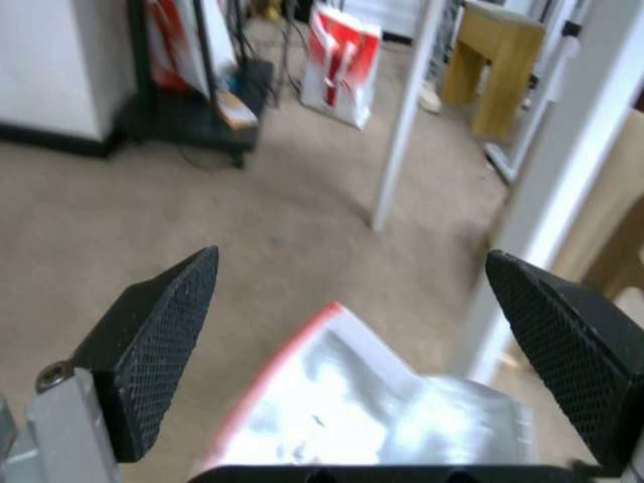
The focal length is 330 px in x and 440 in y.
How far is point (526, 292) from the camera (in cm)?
9.9
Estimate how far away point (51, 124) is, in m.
0.860
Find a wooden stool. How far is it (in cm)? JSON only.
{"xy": [495, 34], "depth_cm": 154.3}
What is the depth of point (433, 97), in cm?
175.0
